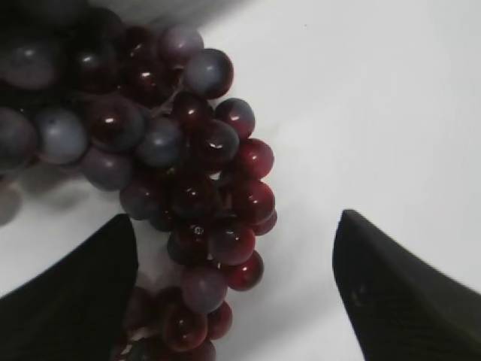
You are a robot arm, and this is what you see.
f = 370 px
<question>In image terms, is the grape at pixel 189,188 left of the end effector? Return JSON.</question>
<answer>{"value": true}</answer>
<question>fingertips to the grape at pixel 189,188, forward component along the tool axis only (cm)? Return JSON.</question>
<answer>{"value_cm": 0.8}</answer>
